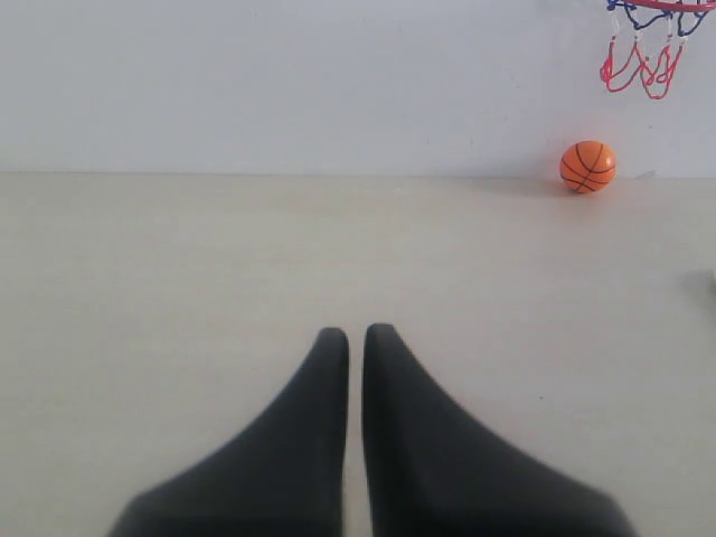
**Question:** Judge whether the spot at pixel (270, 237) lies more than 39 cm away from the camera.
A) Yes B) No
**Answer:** A

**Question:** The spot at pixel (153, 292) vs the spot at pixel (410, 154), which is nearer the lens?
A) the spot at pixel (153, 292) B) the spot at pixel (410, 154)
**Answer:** A

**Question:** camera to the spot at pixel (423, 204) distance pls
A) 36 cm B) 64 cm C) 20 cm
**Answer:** B

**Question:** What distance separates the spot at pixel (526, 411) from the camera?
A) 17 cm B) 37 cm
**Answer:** B

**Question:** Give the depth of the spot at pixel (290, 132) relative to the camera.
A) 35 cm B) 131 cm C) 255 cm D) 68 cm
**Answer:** D

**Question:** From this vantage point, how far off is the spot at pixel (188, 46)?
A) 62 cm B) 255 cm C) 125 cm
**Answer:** A

